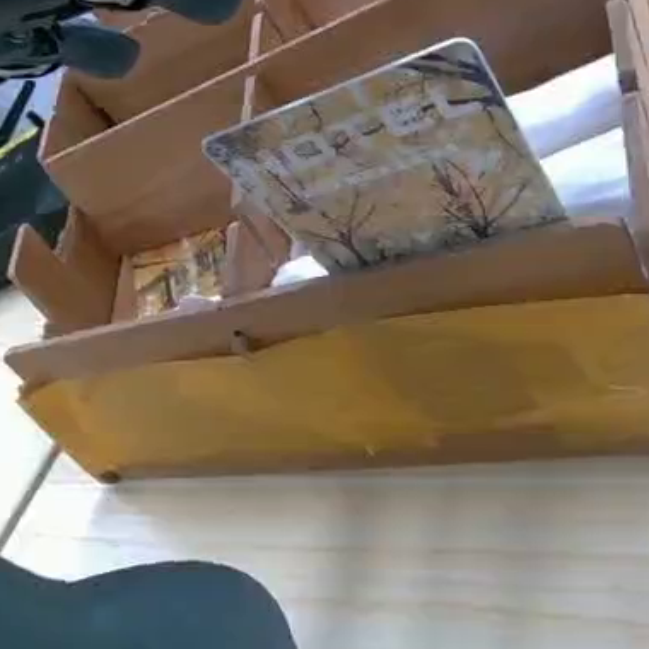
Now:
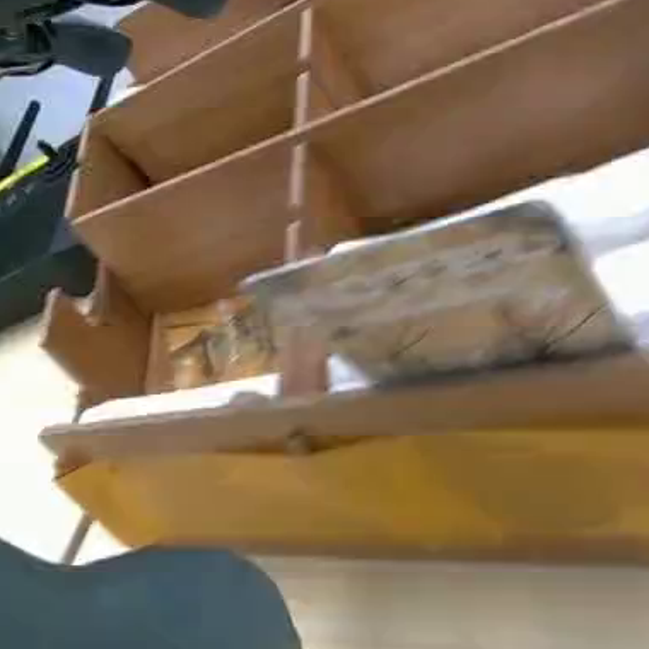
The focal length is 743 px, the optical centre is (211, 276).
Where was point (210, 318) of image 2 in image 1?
[174, 256]
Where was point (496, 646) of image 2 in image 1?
[421, 535]
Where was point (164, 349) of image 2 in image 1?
[130, 287]
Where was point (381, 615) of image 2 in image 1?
[321, 517]
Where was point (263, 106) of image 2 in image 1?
[223, 54]
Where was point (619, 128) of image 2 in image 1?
[545, 55]
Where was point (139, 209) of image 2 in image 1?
[105, 146]
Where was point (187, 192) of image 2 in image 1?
[149, 127]
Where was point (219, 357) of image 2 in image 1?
[180, 292]
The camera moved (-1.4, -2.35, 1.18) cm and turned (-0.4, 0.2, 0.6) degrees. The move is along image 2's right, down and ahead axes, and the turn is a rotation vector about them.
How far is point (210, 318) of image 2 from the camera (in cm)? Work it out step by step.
In image 1: (174, 256)
Lens distortion: small
Corrected for the turn = (174, 256) rotated by (0.4, -0.2, -0.6) degrees = (171, 251)
Shift in y = 251 − 318 = -67 px
Pixels from centre = 251 − 276 = -25 px
Depth = (focal length × move down − pixels from centre × move ahead) ÷ shift = (743 × (-2.35) − (-25) × 1.18) ÷ (-67) = (-1746.05 − (-29.5)) ÷ (-67) = -1716.55 ÷ (-67) = 25.6 cm
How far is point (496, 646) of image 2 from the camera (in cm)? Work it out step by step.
In image 1: (421, 535)
Lens distortion: small
Corrected for the turn = (421, 535) rotated by (0.4, -0.2, -0.6) degrees = (420, 527)
Shift in y = 527 − 646 = -119 px
Pixels from centre = 527 − 276 = 251 px
Depth = (focal length × move down − pixels from centre × move ahead) ÷ shift = (743 × (-2.35) − 251 × 1.18) ÷ (-119) = (-1746.05 − 296.18) ÷ (-119) = -2042.23 ÷ (-119) = 17.2 cm
